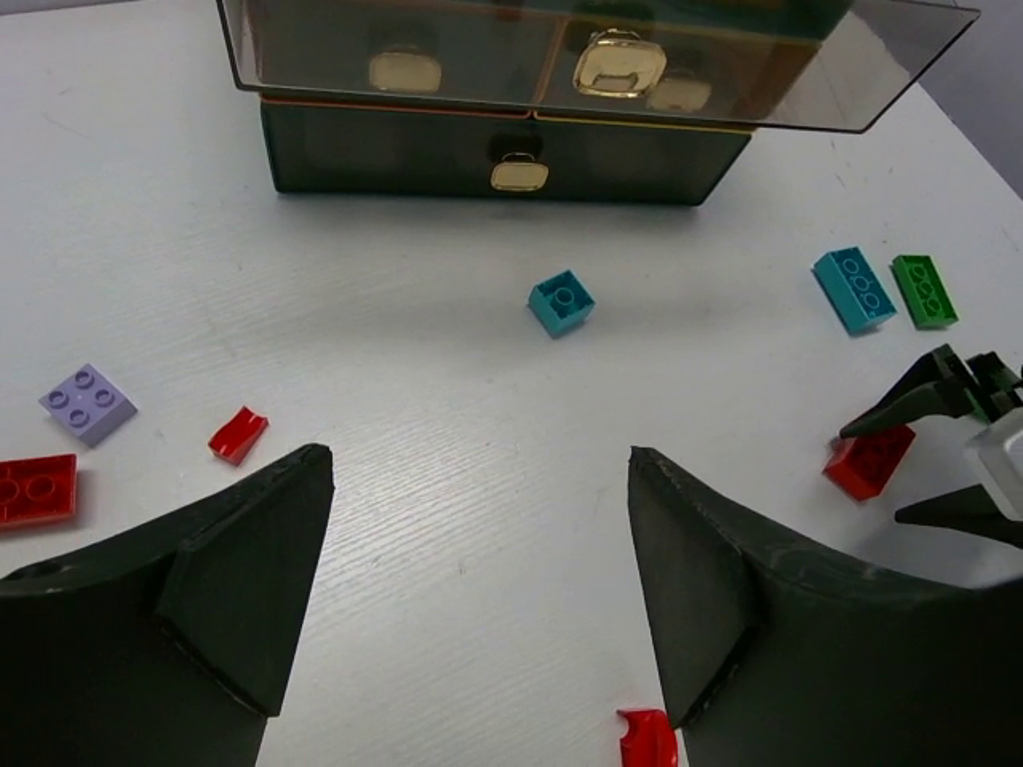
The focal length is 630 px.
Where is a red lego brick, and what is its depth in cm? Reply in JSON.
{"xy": [37, 486], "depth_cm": 32.3}
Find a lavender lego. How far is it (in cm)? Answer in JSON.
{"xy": [87, 403], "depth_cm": 34.0}
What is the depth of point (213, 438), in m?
0.350
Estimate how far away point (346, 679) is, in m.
0.329
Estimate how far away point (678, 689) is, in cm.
10.7
